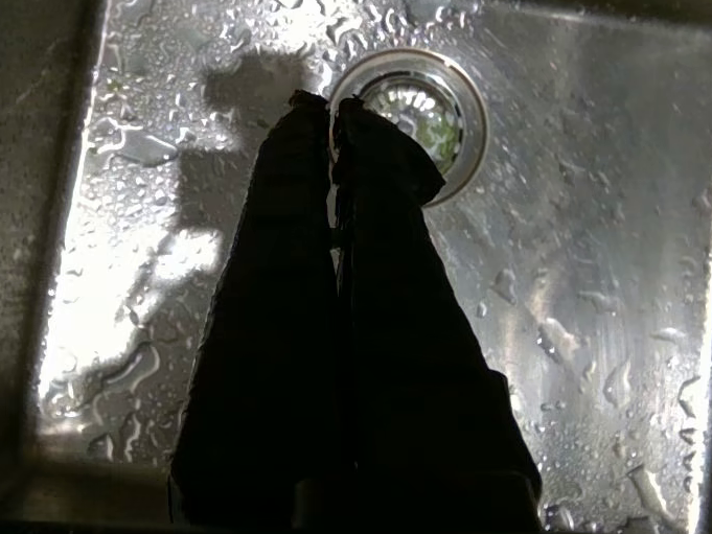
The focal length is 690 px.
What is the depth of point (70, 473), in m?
0.478
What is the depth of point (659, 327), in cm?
47.7
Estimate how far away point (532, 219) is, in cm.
48.7
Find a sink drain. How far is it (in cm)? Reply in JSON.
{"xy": [412, 86], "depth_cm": 49.6}
